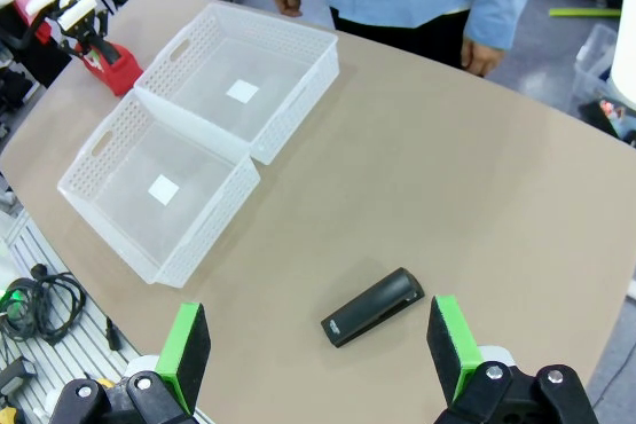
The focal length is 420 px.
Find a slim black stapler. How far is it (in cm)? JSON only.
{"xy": [373, 306], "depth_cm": 42.5}
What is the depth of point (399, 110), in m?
0.583
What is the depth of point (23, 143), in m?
0.814
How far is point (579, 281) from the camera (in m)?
0.417
